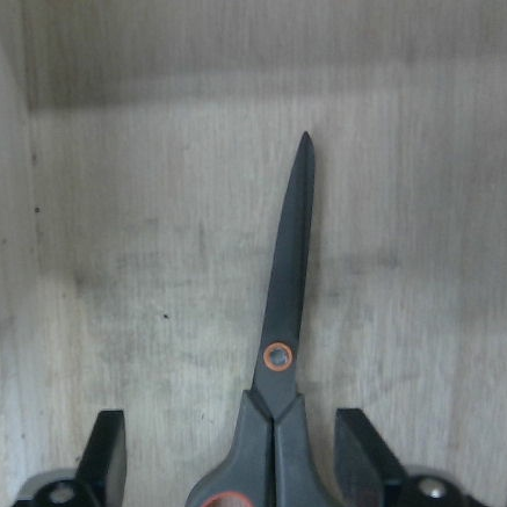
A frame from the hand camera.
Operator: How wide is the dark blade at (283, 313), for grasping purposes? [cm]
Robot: 1.2 cm
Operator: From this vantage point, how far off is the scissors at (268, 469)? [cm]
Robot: 19.4 cm
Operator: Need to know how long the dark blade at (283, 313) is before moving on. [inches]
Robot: 3.7 in
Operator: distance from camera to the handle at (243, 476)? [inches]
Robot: 7.7 in
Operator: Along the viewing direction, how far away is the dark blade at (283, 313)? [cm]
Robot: 19.3 cm
